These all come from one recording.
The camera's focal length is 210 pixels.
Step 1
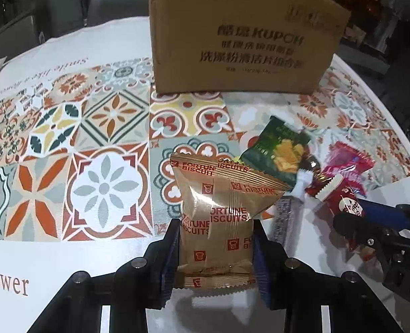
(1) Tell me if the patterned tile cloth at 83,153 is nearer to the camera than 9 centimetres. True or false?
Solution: false
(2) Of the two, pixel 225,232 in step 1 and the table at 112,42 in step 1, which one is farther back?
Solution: the table at 112,42 in step 1
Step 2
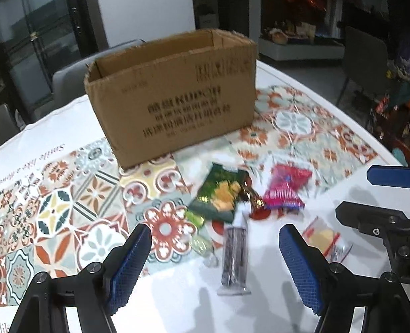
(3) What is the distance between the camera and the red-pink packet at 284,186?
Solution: 23.0 centimetres
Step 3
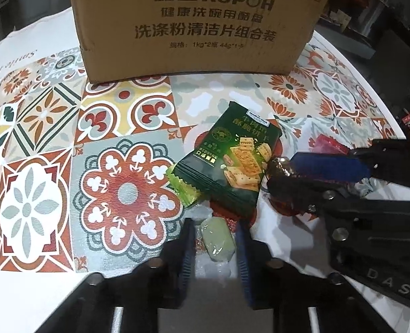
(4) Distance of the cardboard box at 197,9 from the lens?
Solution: 13.4 centimetres
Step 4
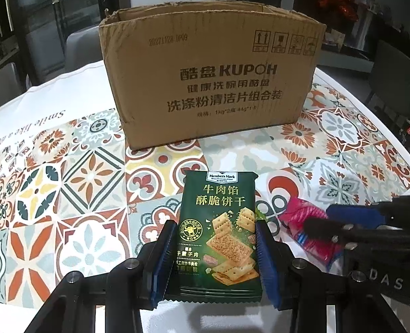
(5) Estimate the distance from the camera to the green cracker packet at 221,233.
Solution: 10.9 centimetres
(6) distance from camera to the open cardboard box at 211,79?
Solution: 19.1 centimetres
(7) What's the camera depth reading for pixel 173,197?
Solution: 20.0 centimetres
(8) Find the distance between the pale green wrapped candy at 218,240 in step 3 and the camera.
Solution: 11.8 centimetres
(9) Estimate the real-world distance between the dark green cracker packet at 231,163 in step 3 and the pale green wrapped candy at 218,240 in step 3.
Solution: 4.8 centimetres
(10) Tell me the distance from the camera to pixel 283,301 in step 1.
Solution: 6.2 centimetres
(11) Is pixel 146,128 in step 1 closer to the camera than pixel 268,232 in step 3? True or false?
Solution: false
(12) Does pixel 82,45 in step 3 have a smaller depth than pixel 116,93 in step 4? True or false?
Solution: true
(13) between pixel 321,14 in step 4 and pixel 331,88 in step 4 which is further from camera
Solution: pixel 321,14 in step 4
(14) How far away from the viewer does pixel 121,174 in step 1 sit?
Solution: 18.4 centimetres
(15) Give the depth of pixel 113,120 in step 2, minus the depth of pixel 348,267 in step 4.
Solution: 17.0 centimetres
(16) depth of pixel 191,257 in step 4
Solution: 10.1 centimetres
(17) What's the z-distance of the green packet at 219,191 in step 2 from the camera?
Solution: 24.1 centimetres
